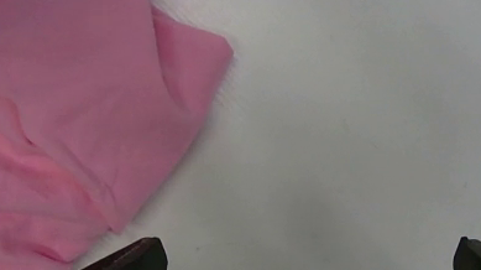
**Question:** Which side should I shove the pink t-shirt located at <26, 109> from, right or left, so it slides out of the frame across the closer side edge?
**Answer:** right

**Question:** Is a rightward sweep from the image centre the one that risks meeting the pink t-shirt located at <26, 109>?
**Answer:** no

